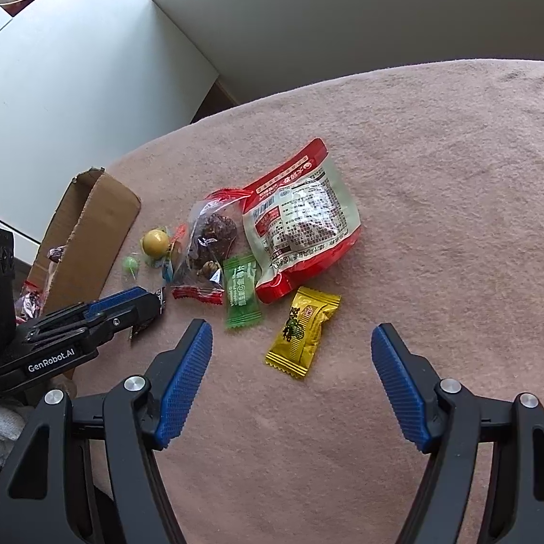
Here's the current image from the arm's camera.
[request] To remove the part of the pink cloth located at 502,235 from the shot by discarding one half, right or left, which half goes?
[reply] Right
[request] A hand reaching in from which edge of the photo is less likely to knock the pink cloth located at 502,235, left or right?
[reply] Left
